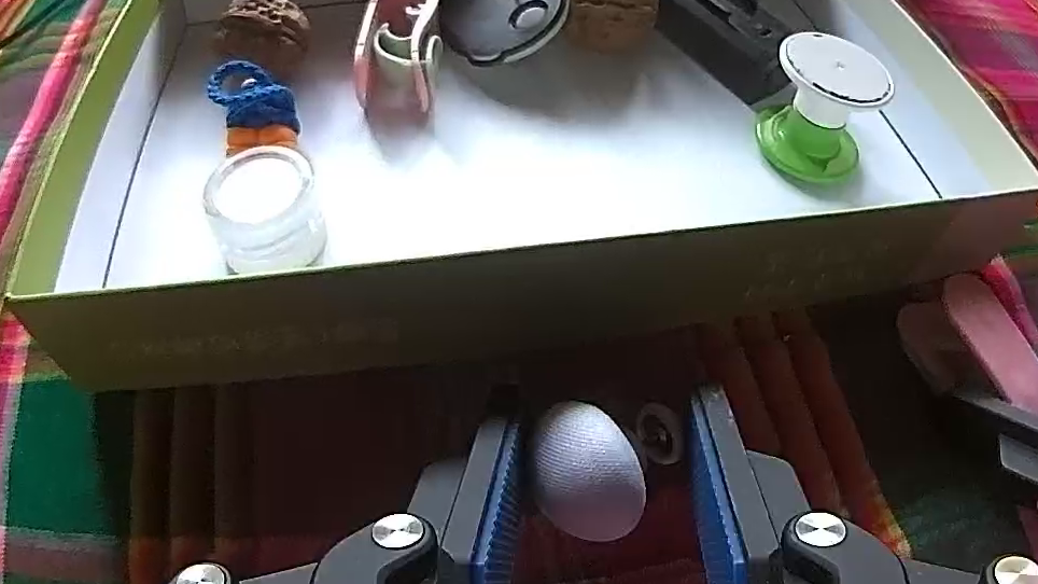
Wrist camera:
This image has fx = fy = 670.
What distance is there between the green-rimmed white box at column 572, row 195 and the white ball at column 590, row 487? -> 3.4 in
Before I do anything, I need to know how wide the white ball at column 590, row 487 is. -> 0.7 in
